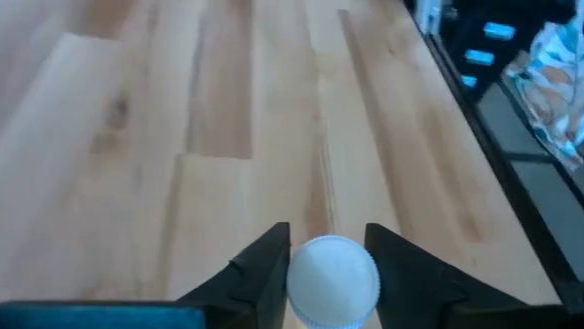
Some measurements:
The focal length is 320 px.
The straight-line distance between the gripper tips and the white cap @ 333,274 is 2 cm.
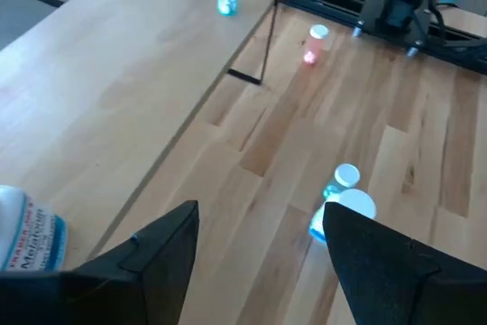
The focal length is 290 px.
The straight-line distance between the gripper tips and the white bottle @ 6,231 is 12 cm.
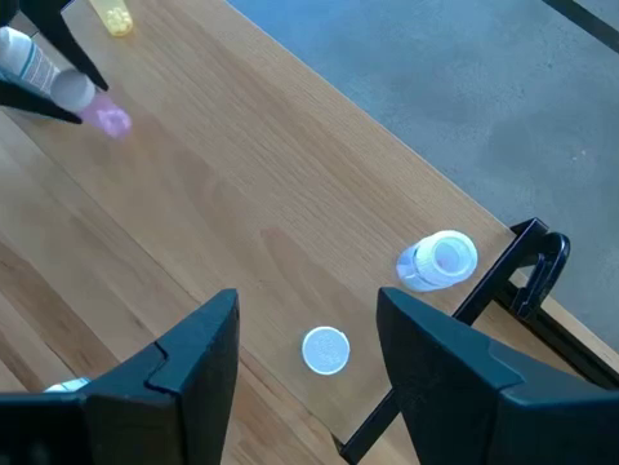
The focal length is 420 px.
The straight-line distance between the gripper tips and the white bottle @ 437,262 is 16 cm.
